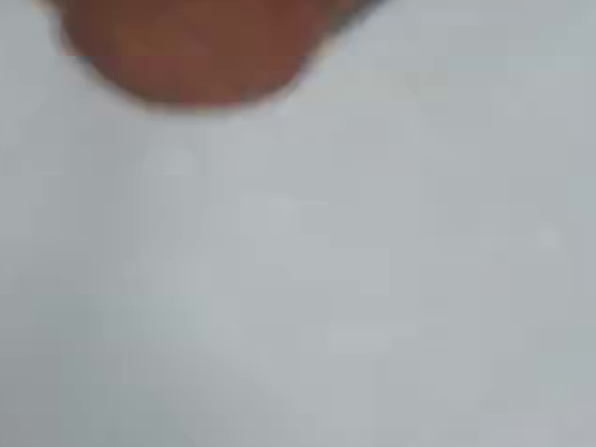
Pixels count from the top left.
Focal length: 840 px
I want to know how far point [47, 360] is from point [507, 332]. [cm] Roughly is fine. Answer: roughly 10 centimetres
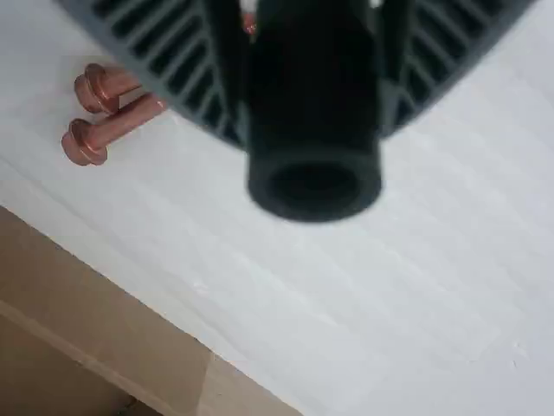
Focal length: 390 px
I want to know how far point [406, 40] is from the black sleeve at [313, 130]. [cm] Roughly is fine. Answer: roughly 2 centimetres
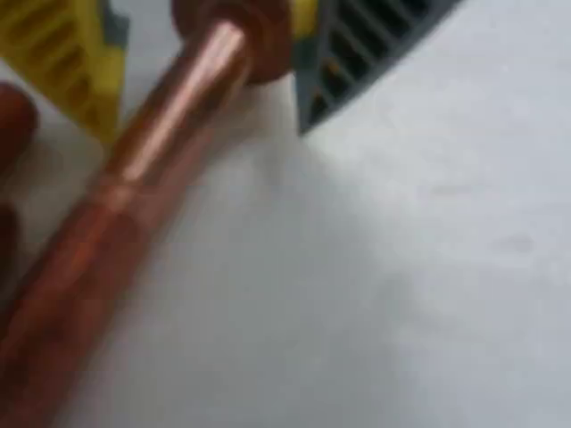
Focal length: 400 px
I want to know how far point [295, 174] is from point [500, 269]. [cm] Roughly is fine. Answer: roughly 8 centimetres
